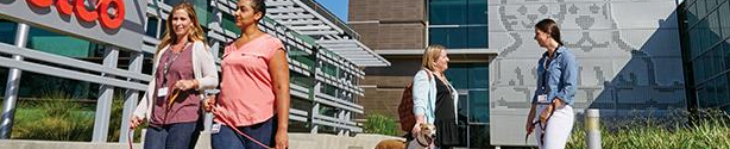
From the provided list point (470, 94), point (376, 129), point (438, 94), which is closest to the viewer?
point (438, 94)

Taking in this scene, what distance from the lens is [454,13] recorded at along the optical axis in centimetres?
2406

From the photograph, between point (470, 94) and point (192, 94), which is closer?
point (192, 94)

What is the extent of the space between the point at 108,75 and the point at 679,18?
2225 centimetres

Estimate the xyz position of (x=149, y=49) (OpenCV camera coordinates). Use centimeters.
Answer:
(-289, -34, 718)

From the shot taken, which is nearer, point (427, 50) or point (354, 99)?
point (427, 50)

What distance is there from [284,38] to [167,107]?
33.2ft

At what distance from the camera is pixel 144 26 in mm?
6790

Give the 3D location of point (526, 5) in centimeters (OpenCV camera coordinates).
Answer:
(727, -310, 2291)

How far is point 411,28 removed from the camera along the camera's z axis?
76.8 feet

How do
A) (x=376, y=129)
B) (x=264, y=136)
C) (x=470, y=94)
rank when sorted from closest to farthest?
1. (x=264, y=136)
2. (x=376, y=129)
3. (x=470, y=94)

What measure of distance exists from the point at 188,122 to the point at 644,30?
2276 cm

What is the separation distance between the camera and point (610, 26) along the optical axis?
71.2ft

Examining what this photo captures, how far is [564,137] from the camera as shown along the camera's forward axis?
10.6ft

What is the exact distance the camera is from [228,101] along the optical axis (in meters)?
2.54

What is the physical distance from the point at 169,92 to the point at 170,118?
15 cm

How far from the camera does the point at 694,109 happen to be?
63.5 feet

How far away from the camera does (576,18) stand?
22121 millimetres

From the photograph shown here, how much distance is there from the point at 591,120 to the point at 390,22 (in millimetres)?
21402

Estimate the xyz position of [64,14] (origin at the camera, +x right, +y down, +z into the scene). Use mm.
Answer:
(-3110, -618, 5596)

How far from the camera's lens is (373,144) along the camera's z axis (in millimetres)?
16165

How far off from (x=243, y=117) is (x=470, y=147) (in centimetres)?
2109

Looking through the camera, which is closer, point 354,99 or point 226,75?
point 226,75
